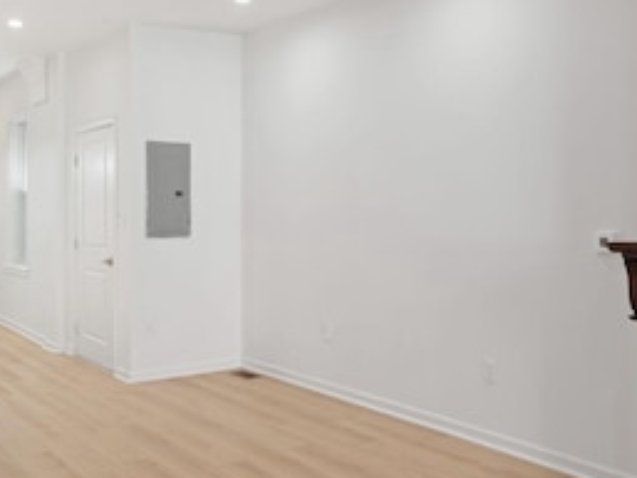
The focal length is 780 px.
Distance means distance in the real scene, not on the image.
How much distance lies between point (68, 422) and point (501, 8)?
365 cm

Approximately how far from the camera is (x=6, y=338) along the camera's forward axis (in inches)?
320

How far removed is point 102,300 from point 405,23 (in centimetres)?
346

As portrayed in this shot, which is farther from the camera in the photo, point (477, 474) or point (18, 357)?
point (18, 357)

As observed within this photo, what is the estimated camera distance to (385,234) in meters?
5.19

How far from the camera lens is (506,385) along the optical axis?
172 inches

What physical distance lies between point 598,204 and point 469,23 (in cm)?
137

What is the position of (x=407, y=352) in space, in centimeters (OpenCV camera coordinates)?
(57, 72, 504)

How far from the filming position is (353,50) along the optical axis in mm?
5437

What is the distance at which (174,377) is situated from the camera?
6249mm

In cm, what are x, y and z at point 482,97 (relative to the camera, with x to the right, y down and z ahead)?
(93, -81, 447)

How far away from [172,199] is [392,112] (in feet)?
6.89

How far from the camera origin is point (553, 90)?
4.07 metres

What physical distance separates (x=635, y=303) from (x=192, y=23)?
13.8ft

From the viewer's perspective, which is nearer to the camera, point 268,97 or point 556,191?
point 556,191

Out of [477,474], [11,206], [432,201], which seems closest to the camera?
[477,474]

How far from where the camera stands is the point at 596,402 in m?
3.90

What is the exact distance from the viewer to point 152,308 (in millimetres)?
6200

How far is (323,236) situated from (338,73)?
119cm

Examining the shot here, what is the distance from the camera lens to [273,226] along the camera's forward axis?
6.27m

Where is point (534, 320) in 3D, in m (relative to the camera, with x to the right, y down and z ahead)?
(1.14, 0.43, 4.20)

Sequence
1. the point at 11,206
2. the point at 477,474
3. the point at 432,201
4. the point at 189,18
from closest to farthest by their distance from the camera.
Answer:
1. the point at 477,474
2. the point at 432,201
3. the point at 189,18
4. the point at 11,206

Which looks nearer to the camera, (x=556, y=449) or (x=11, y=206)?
(x=556, y=449)
